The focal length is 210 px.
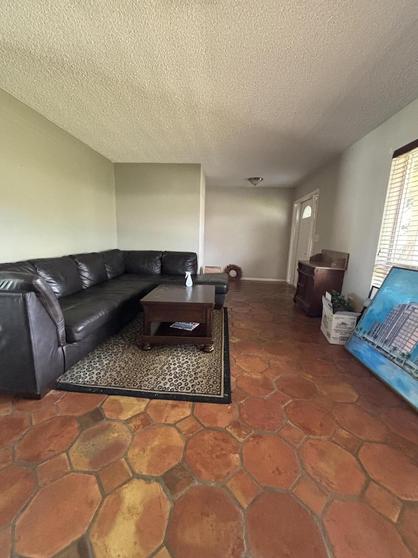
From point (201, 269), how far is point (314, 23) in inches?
143

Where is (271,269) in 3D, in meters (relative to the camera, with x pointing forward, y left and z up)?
(5.68, -1.66, 0.24)

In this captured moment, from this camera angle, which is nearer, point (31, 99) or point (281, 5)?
point (281, 5)

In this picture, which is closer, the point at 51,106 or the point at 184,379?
the point at 184,379

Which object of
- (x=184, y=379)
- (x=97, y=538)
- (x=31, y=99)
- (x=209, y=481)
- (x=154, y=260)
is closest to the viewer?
(x=97, y=538)

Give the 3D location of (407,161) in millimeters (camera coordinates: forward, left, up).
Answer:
(2010, -1861, 1098)

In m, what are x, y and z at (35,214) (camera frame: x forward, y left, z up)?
(2.33, 1.89, 0.70)

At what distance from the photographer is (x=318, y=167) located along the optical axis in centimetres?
375

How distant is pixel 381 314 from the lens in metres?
1.99

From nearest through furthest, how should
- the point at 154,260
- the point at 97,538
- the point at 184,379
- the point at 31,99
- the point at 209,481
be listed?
the point at 97,538 < the point at 209,481 < the point at 184,379 < the point at 31,99 < the point at 154,260

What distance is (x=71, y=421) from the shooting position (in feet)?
4.29

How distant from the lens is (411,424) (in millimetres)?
1357

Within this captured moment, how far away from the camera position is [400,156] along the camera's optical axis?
6.79 ft

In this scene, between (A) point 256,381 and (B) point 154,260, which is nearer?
(A) point 256,381

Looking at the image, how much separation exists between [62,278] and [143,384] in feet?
5.02

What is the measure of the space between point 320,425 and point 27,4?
9.64 ft

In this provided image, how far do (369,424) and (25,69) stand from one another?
3.53 meters

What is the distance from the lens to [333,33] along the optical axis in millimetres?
1279

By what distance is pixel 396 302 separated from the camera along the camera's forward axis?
1.91 m

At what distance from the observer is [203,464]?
1085 mm

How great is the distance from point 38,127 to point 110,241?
186cm

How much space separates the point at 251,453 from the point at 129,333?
5.71 ft

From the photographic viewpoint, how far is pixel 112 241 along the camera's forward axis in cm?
399
